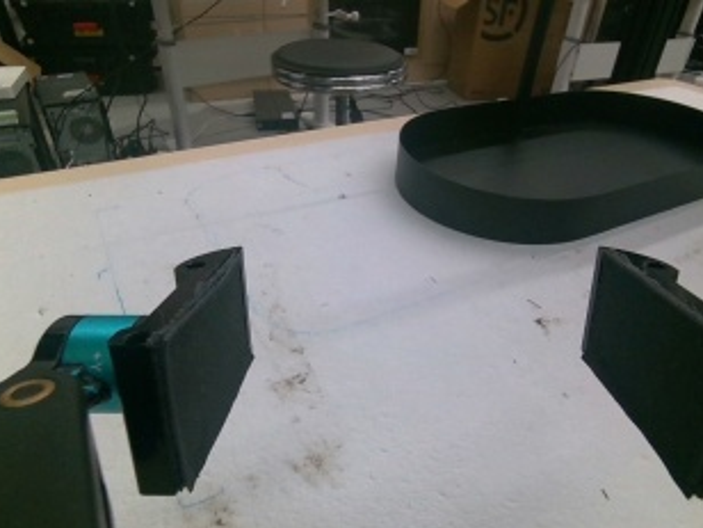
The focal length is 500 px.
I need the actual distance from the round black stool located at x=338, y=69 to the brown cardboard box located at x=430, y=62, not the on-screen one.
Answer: About 72.0 inches
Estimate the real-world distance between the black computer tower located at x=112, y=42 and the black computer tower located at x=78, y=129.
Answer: About 43.0 inches
